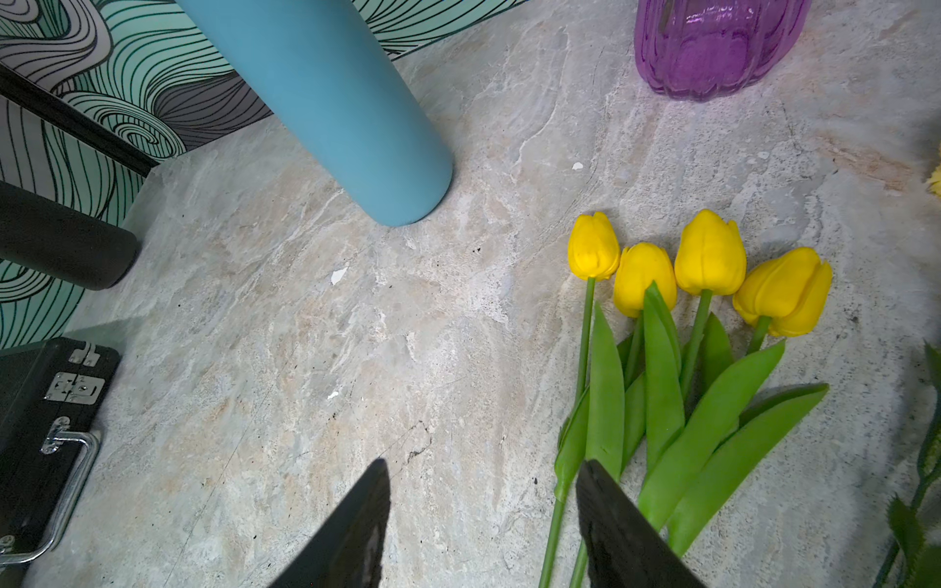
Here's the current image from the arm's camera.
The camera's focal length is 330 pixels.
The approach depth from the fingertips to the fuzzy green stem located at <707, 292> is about 10.8 centimeters.
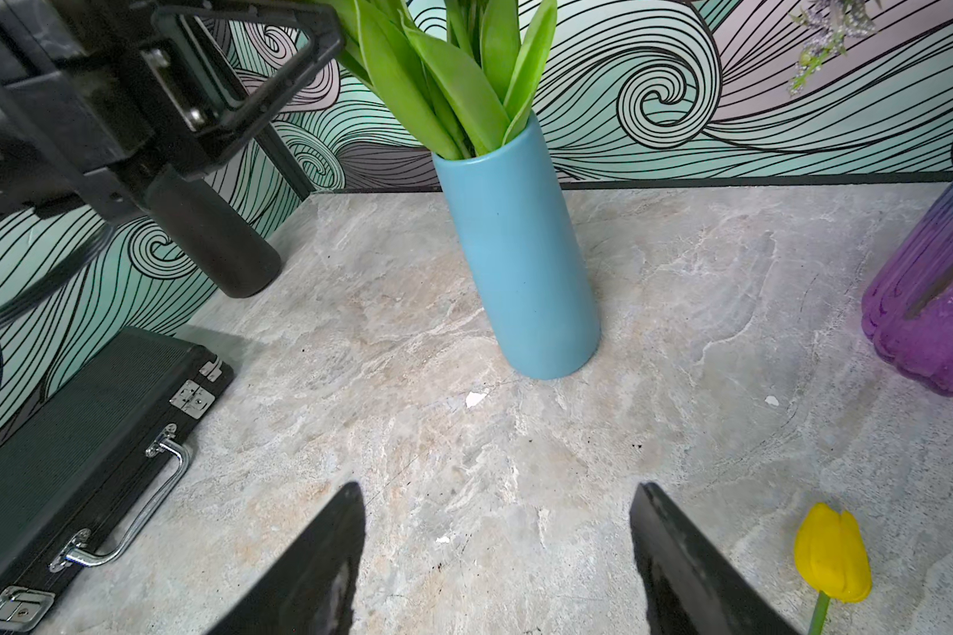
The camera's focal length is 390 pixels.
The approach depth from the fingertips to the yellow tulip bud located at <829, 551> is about 7.4 centimeters.
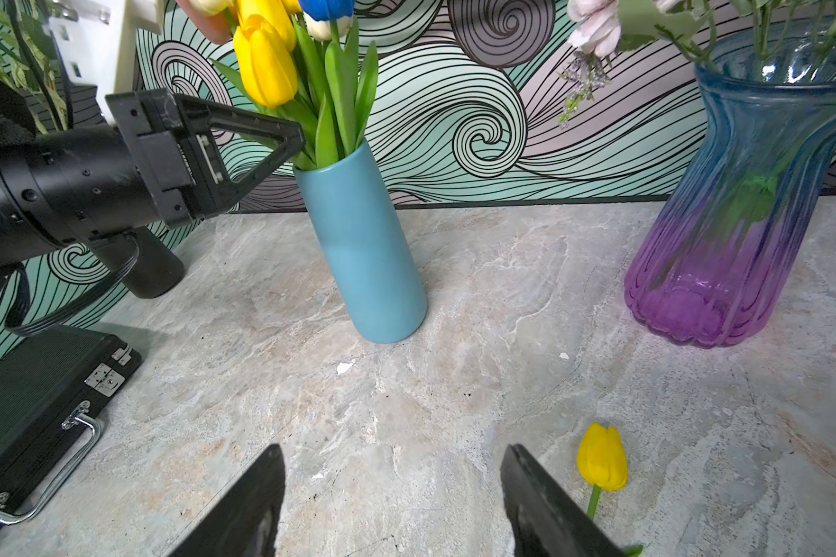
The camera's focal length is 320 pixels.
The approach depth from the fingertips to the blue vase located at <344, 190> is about 21.4 centimeters.
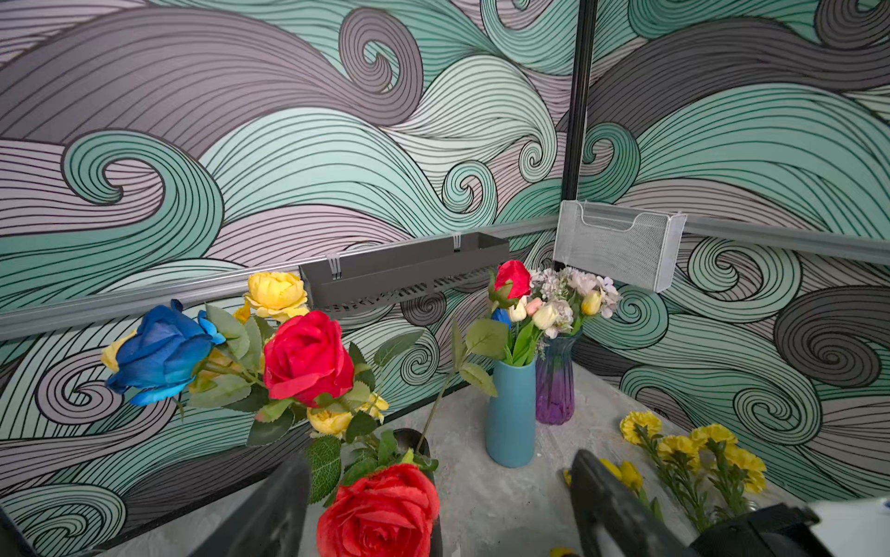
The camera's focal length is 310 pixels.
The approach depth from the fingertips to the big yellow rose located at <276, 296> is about 19.8 centimeters.
